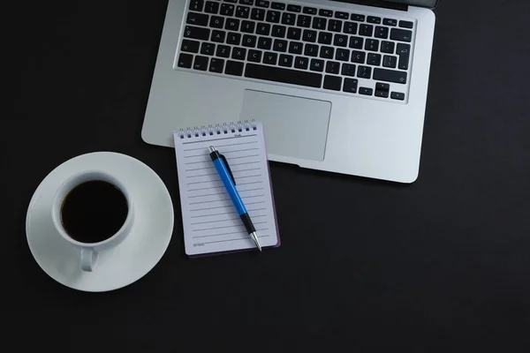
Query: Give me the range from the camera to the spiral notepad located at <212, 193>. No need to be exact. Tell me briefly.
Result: Somewhere near 40 inches.
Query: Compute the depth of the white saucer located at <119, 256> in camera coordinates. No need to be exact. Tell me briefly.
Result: 39 inches or so.
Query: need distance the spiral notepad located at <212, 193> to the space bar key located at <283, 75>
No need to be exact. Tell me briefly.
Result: Around 7 inches.
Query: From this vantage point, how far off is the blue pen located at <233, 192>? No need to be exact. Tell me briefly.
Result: Close to 40 inches.
